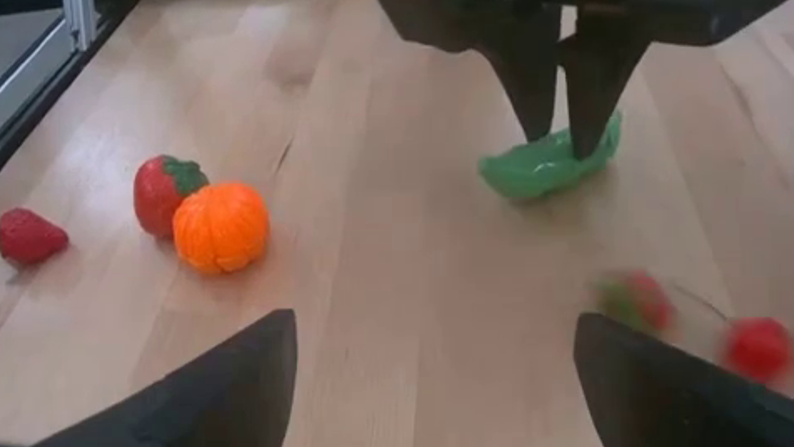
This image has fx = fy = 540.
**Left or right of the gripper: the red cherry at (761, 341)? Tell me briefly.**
The red cherry at (761, 341) lies to the gripper's right.

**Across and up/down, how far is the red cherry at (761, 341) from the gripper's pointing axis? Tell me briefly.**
Move 0.138 meters to the right and 0.053 meters down.

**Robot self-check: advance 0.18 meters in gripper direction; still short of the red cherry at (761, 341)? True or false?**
false

